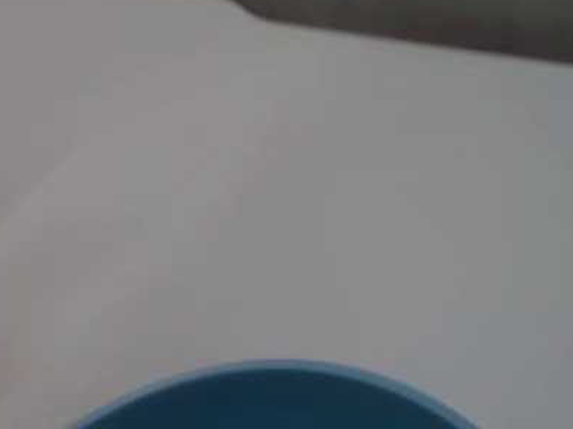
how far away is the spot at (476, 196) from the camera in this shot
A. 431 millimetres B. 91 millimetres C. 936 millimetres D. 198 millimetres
A.
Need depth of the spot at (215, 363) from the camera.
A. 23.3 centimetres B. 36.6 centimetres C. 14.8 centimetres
B.
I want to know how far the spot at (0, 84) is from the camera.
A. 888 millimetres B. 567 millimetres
B.
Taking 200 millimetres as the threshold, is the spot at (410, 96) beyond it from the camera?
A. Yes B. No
A.
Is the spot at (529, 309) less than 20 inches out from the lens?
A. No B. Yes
B.
